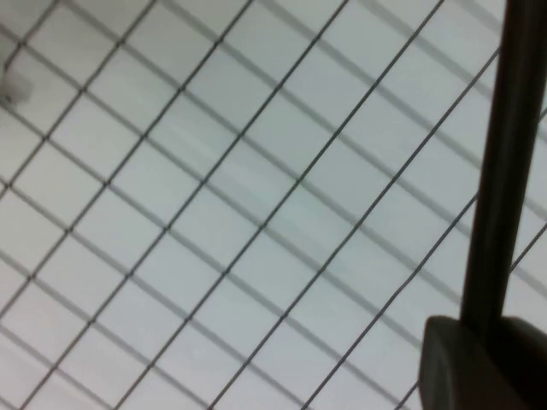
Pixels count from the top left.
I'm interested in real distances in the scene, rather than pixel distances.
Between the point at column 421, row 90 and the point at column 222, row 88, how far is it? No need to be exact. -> 138 millimetres
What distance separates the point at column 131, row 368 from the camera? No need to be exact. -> 395 millimetres
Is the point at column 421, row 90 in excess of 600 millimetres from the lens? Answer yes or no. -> No
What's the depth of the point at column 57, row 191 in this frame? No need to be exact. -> 371 millimetres
